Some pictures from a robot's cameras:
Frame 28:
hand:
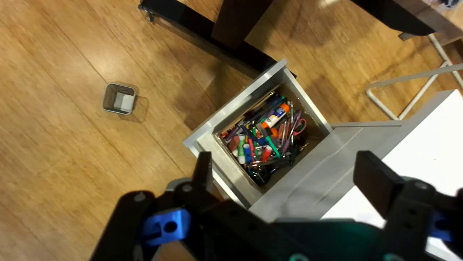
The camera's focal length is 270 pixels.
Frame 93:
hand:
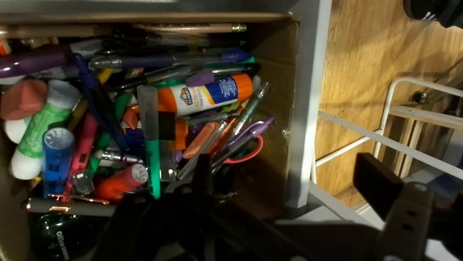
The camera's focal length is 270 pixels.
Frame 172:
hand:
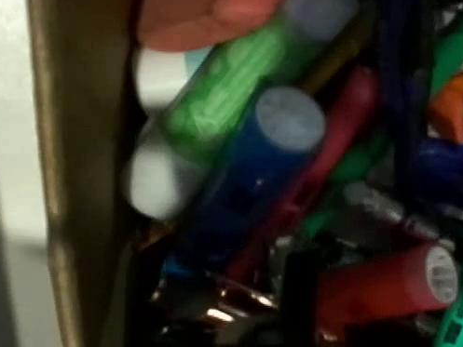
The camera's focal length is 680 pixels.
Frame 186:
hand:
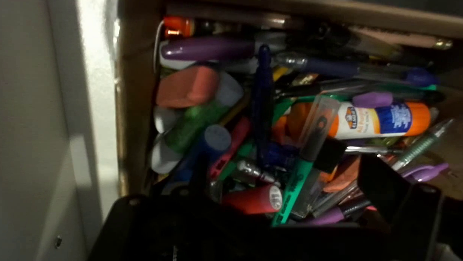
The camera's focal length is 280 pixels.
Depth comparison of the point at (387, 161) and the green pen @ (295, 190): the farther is the point at (387, 161).
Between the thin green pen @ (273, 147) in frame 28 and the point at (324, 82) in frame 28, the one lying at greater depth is the point at (324, 82) in frame 28.
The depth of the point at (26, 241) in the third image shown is 24.5cm.
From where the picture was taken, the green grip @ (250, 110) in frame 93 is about 25.9cm away.
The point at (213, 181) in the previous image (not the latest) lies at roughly 17.0cm from the camera.
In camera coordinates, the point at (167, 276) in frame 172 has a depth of 17.9cm.
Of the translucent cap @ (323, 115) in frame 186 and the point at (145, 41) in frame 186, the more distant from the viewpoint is the translucent cap @ (323, 115) in frame 186.
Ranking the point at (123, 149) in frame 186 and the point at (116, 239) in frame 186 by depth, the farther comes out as the point at (123, 149) in frame 186.
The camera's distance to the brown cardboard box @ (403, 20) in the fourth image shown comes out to 13.6cm.
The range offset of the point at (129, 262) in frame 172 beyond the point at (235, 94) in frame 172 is 3.7cm.
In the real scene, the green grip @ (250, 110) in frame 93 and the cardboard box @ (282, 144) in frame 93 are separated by 4.7cm, point to point.
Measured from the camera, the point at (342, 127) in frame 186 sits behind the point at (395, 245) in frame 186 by 10.7cm.
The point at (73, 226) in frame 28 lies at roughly 98.6cm from the camera.
